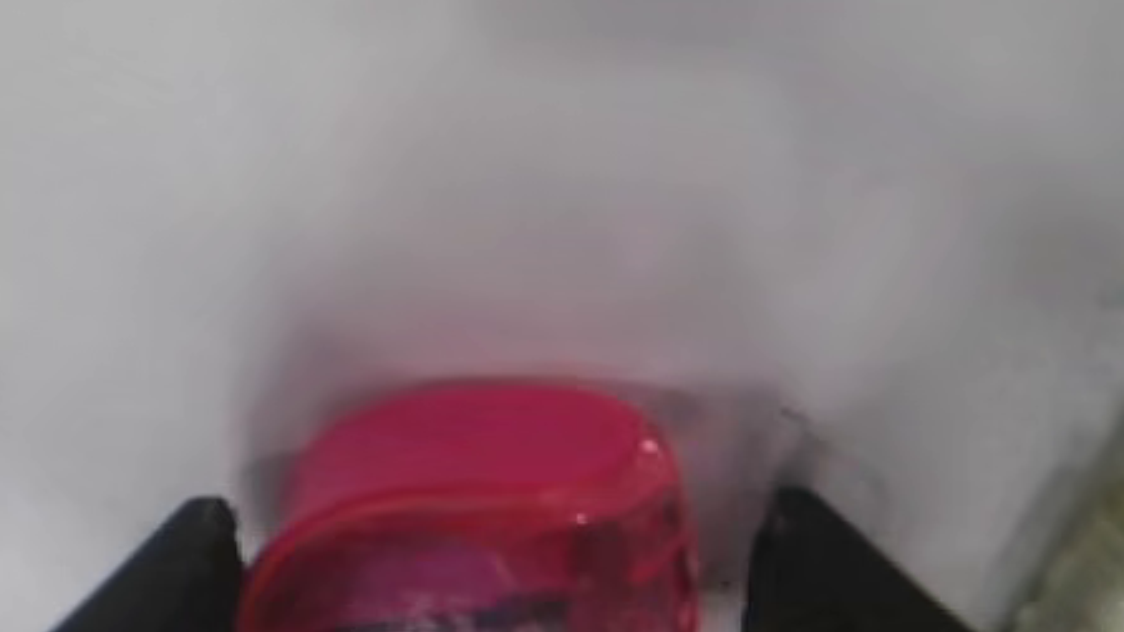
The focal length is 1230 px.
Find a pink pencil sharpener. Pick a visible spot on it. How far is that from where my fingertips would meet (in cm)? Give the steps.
Where the fingertips would meet: pixel (489, 533), depth ≈ 12.1 cm
Pink pencil sharpener: pixel (475, 598), depth ≈ 10.7 cm
Forward = object depth − fingertip depth = 10.7 − 12.1 = -1.4 cm
Right of the fingertips ≈ -0.1 cm
Down from the fingertips ≈ 0.3 cm
Distance = √(forward² + right² + down²) = √((-1.4)² + (-0.1)² + 0.3²) = 1.4 cm
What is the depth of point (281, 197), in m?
0.110
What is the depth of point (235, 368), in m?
0.119
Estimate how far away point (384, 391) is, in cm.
11.8
